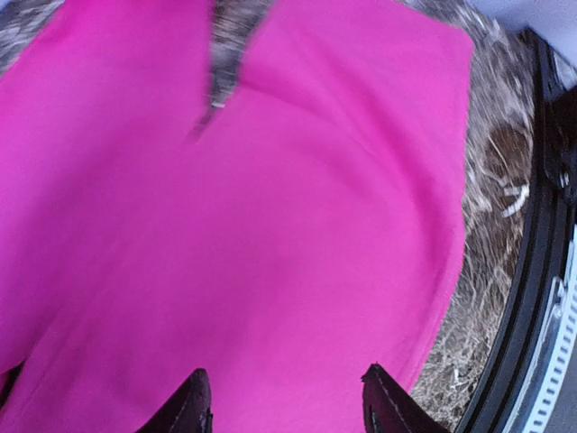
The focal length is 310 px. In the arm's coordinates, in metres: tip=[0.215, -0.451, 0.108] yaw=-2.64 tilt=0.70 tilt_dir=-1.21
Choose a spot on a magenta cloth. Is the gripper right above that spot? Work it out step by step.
Magenta cloth: at (273, 247)
Spot straight below the gripper: (269, 344)
Offset right in the image ≈ 0.003 m
Offset up in the image ≈ 0.062 m
Image right, in the arm's axes = (cos(yaw), sin(yaw)) = (cos(-2.64), sin(-2.64)) = (-0.877, -0.481)
Image up, in the arm's axes = (-sin(yaw), cos(yaw)) = (0.481, -0.877)
Move = offset right × image right + offset up × image up = 0.003 × (-0.877, -0.481) + 0.062 × (0.481, -0.877) = (0.027, -0.056) m
Target = tip + move = (0.215, -0.451) + (0.027, -0.056) = (0.242, -0.507) m
Length of the move = √(0.027² + (-0.056)²) = 0.062 m
Lined up (within 0.02 m)? 0.062 ≥ 0.02, so no
